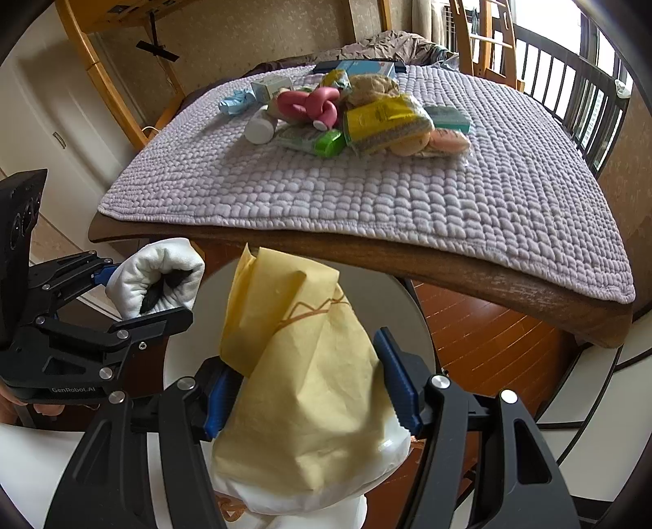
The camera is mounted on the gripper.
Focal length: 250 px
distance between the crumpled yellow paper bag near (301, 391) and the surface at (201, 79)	2538 millimeters
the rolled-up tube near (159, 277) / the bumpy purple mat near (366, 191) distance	155 millimeters
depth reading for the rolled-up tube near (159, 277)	139 millimeters
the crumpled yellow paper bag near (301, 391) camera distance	71 millimeters
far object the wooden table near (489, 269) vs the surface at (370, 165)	the surface at (370, 165)
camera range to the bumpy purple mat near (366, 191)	174 millimeters
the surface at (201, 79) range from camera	1572 millimeters
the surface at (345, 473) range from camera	75 millimeters
